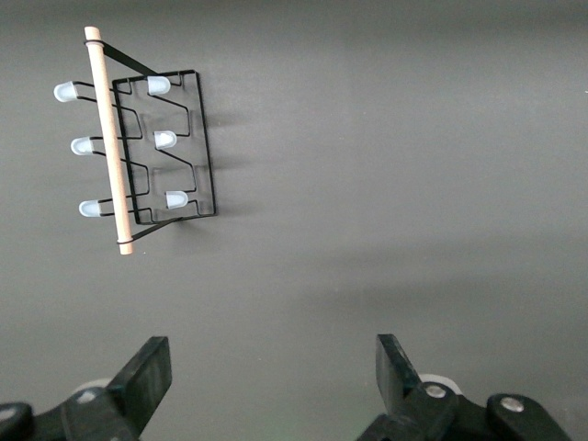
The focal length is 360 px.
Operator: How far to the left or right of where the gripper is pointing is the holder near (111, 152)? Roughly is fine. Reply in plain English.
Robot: The lateral offset of the holder near (111, 152) from the gripper fingertips is 20 cm left.
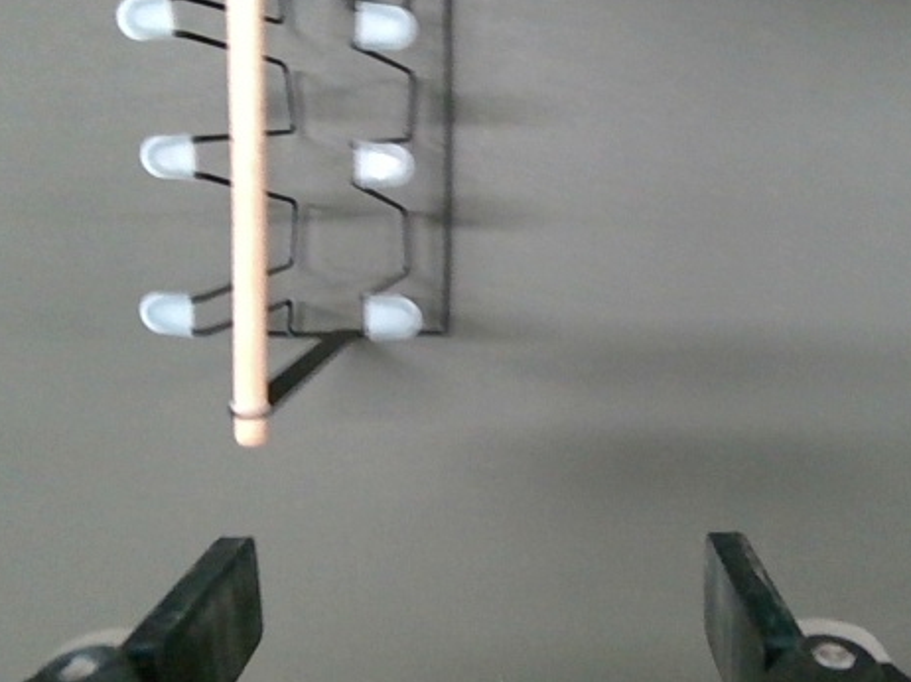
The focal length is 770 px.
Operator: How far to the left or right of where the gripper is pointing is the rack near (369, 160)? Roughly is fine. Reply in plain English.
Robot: The lateral offset of the rack near (369, 160) from the gripper fingertips is 7 cm left.
